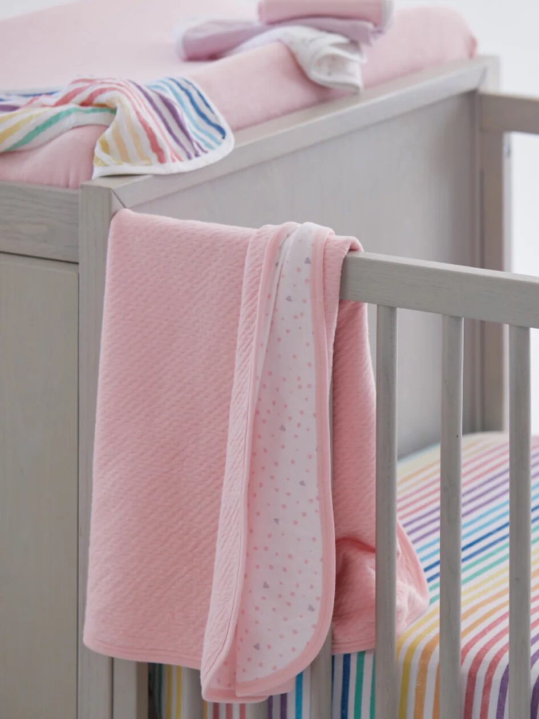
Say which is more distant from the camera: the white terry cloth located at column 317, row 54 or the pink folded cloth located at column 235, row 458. I think the white terry cloth.
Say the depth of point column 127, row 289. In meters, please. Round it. Approximately 2.15 m.
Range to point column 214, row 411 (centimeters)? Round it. It's 214 cm away.
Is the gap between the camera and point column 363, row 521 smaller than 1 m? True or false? false
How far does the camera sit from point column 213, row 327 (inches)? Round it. 83 in from the camera.
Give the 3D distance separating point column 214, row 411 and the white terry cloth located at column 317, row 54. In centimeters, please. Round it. Approximately 57 cm.
